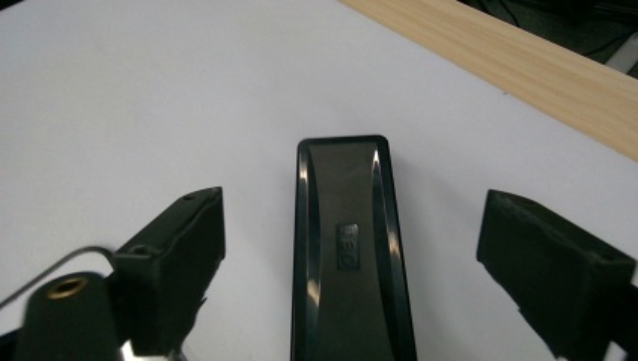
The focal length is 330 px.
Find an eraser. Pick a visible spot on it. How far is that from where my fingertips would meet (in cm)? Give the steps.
Where the fingertips would meet: at (344, 199), depth ≈ 11.2 cm
Eraser: at (349, 248), depth ≈ 14.3 cm
Forward = object depth - fingertip depth = 14.3 - 11.2 = 3.1 cm
Right of the fingertips ≈ 0.5 cm
Down from the fingertips ≈ 2.4 cm
Straight-line distance = √(forward² + right² + down²) = √(3.1² + 0.5² + 2.4²) = 4.0 cm
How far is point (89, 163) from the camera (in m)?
0.219
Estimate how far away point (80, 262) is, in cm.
17.9
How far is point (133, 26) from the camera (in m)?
0.293
